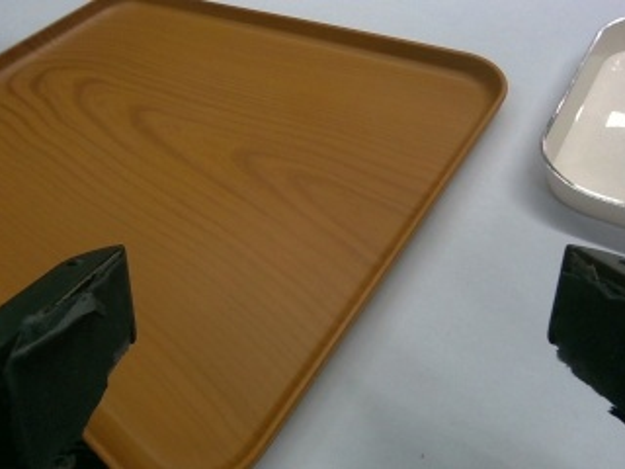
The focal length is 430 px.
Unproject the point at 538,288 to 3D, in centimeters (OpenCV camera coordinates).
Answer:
(9.0, 2.1, 17.0)

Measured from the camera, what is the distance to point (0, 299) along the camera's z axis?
20.1cm

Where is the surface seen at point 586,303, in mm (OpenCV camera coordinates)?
(51, 13, 80)

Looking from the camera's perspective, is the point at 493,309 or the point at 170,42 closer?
the point at 493,309

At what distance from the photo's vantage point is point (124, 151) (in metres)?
0.258

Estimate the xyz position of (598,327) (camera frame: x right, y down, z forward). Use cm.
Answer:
(5.2, 1.7, 7.8)

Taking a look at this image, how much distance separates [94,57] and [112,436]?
305mm

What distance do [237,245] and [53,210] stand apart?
0.388ft

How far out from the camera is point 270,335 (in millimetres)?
171

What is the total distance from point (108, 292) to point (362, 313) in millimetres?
114

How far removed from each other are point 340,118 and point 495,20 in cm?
14.3

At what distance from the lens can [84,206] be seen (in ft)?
0.767

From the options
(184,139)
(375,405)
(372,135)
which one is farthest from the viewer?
(184,139)

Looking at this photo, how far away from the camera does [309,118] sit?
9.82 inches

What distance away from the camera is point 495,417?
14.4 cm

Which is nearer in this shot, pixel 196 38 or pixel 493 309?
pixel 493 309

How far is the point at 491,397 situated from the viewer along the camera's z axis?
0.487 feet

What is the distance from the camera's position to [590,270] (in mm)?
79

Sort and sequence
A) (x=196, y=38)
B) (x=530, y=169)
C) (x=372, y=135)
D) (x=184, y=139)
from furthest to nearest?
(x=196, y=38)
(x=184, y=139)
(x=372, y=135)
(x=530, y=169)

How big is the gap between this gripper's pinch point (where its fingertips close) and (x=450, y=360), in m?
0.075

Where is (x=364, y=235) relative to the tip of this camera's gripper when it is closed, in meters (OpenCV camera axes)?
(0.017, -0.006, 0.081)

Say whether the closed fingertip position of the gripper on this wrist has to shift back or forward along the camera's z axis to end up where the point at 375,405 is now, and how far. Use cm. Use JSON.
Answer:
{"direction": "forward", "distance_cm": 3.9}

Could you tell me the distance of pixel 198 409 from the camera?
15.7 cm

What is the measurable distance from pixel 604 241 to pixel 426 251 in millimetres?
73

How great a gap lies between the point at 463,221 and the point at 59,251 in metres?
0.202

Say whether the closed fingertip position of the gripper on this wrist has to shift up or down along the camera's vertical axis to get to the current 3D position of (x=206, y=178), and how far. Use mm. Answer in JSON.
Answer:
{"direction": "up", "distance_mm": 37}

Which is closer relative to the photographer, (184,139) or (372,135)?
(372,135)
